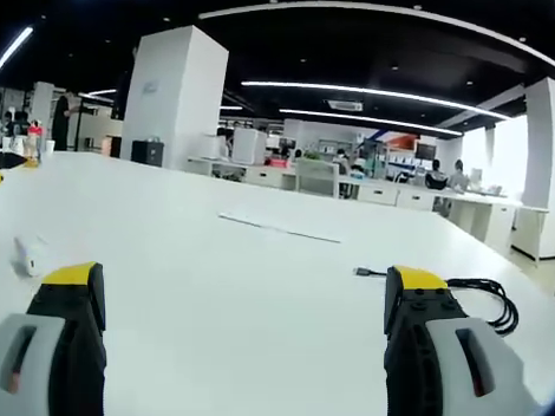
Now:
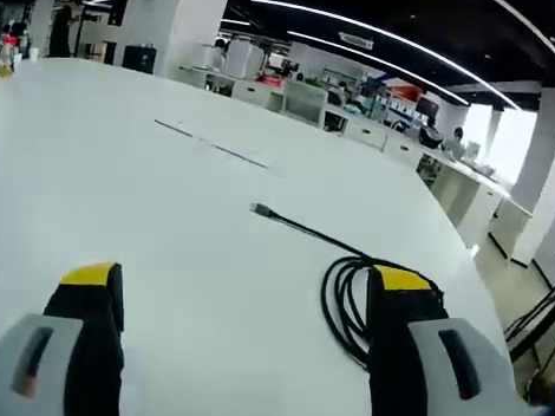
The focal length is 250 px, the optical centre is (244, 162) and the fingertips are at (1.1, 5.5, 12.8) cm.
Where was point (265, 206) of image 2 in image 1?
[363, 268]
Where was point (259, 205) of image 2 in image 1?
[359, 268]
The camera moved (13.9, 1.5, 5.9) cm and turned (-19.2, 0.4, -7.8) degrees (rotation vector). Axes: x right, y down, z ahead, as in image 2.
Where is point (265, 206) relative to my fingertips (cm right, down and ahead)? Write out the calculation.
Same point in image 1: (363, 268)
Lens distortion: too large to triangulate
Estimated depth: about 30.5 cm
Right of the camera = (x - centre x) * depth / focal length = (265 - 244) * 30.5 / 250 = 2.6 cm
Down from the camera = (y - centre y) * depth / focal length = (206 - 162) * 30.5 / 250 = 5.4 cm
Offset = (right, down, depth) - fingertips = (2.6, 5.4, 30.5) - (1.1, 5.5, 12.8) = (1.5, -0.1, 17.7) cm
Between the fingers? no
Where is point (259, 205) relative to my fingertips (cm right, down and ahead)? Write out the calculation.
Same point in image 1: (359, 268)
Lens distortion: too large to triangulate
Estimated depth: about 30.7 cm
Right of the camera = (x - centre x) * depth / focal length = (259 - 244) * 30.7 / 250 = 1.8 cm
Down from the camera = (y - centre y) * depth / focal length = (205 - 162) * 30.7 / 250 = 5.3 cm
Offset = (right, down, depth) - fingertips = (1.8, 5.3, 30.7) - (1.1, 5.5, 12.8) = (0.7, -0.2, 17.9) cm
Between the fingers? no
